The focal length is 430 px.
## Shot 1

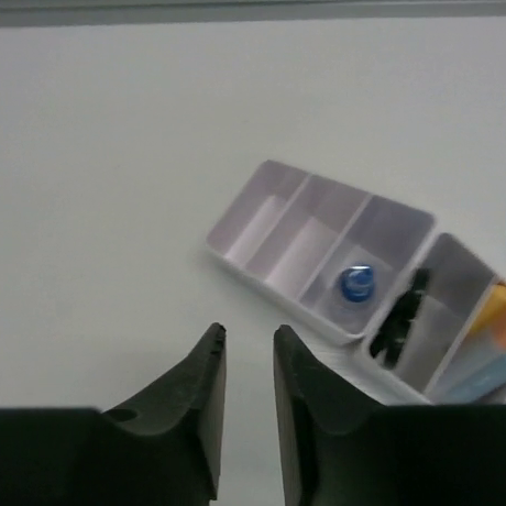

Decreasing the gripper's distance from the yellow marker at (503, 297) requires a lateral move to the right.
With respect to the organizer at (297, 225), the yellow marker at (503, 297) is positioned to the right in the frame.
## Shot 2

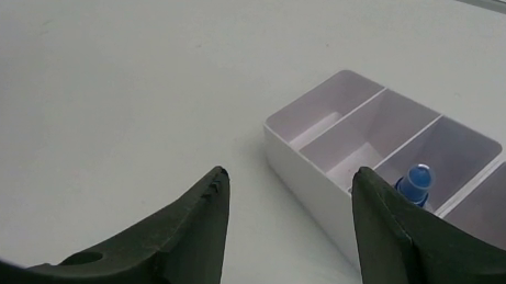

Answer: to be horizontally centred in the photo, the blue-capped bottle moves left.
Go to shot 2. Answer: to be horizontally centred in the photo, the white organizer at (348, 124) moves left.
